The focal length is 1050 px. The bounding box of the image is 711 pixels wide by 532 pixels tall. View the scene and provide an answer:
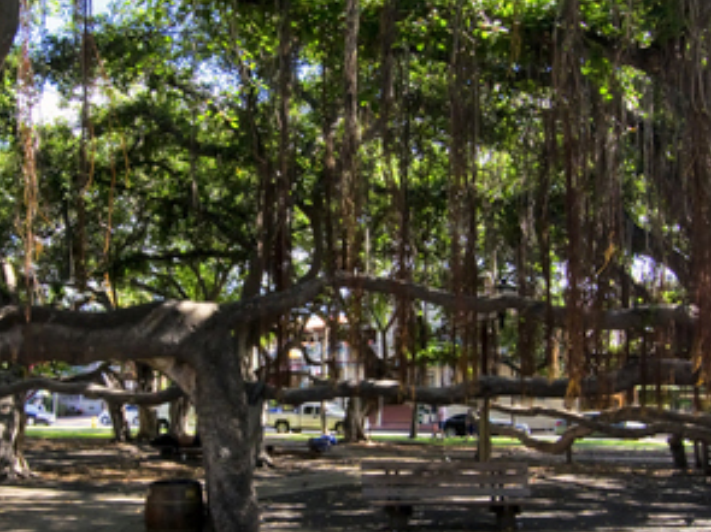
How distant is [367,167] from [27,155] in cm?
837

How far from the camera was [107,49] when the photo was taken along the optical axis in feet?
49.3

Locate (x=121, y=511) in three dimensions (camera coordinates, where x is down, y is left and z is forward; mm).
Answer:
(3369, 3183, 14036)

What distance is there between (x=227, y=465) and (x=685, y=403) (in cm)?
1077

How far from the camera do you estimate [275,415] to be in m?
56.5

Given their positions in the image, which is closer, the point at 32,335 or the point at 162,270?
the point at 32,335

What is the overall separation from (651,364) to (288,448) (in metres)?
17.9

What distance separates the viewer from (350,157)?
5.42 m

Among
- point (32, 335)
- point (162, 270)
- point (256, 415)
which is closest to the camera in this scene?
point (32, 335)

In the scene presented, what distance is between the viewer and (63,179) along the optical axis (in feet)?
59.2

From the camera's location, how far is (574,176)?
200 inches

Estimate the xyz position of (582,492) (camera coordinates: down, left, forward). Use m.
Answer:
(3.77, -3.65, 18.43)

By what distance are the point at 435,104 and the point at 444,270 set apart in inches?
78.7

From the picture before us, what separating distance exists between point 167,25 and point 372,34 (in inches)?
225

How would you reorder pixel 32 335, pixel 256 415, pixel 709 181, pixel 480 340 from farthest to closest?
pixel 256 415
pixel 32 335
pixel 480 340
pixel 709 181

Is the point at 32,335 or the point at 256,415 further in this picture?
the point at 256,415

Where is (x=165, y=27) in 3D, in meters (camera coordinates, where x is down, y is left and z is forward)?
(-3.65, 2.90, 15.82)

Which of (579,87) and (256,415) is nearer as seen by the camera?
(579,87)

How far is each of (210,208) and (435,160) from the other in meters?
7.95

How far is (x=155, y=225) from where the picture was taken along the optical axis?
20487mm

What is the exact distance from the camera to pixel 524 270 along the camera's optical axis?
781cm

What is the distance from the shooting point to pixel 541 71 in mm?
10104

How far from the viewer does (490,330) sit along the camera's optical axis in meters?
7.57
